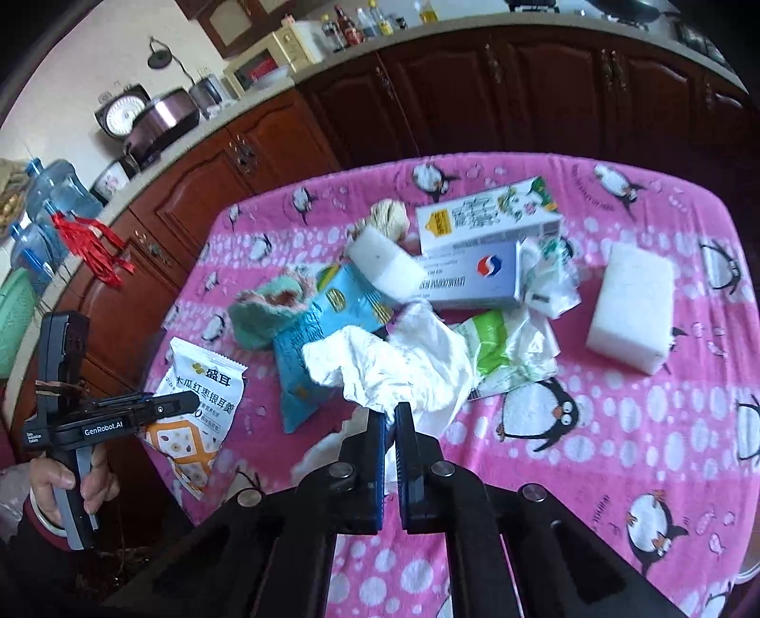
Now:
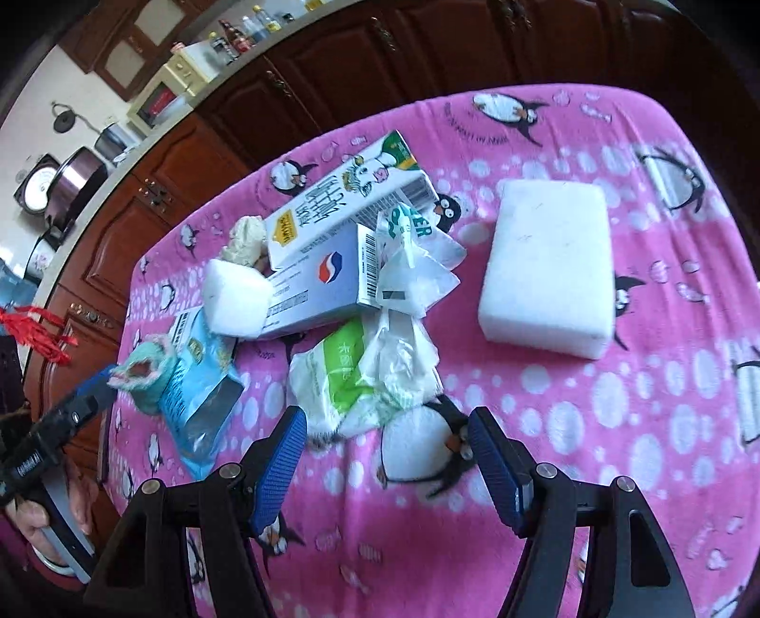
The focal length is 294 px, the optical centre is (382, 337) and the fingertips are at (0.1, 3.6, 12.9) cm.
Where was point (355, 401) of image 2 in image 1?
[495, 368]
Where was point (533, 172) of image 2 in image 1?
[627, 238]
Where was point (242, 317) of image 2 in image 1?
[400, 283]
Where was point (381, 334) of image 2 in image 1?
[525, 323]
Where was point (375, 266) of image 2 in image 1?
[523, 275]
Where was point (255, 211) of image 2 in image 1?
[389, 198]
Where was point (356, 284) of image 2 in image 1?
[513, 284]
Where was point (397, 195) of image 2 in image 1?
[539, 228]
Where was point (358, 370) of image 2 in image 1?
[504, 345]
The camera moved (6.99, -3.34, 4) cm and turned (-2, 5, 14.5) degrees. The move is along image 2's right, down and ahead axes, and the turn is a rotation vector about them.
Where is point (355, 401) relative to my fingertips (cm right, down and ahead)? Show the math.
In image 1: (495, 368)
Lens distortion: too large to triangulate
Depth: about 13.5 cm
Right of the camera = (x - centre x) * depth / focal length = (355 - 382) * 13.5 / 294 = -1.2 cm
Down from the camera = (y - centre y) * depth / focal length = (401 - 337) * 13.5 / 294 = 2.9 cm
From the fingertips = (right, down, depth) - fingertips = (-1.2, 2.9, 13.5) - (0.1, 3.6, 12.9) = (-1.3, -0.7, 0.6) cm
Is that point where the fingertips would close? maybe
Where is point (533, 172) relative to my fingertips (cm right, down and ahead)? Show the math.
In image 1: (627, 238)
Lens distortion: too large to triangulate
Depth: about 15.0 cm
Right of the camera: about 9.8 cm
Down from the camera: about -10.7 cm
From the fingertips = (right, down, depth) - fingertips = (9.8, -10.7, 15.0) - (0.1, 3.6, 12.9) = (9.7, -14.3, 2.1) cm
Is that point where the fingertips would close? no
